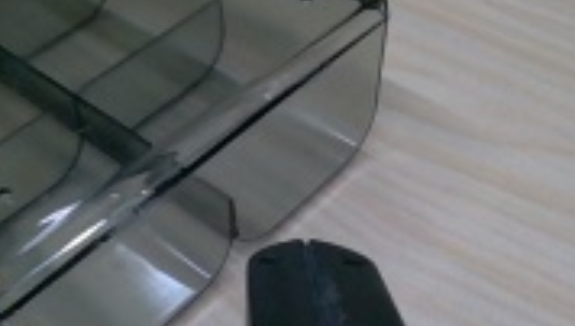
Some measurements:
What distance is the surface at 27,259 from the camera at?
Around 0.130 meters.

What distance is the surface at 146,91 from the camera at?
Around 0.240 meters.

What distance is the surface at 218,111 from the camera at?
Around 0.160 meters.

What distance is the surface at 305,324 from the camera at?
Around 0.080 meters.

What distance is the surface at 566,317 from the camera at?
Around 0.175 meters.

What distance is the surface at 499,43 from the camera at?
Around 0.253 meters.

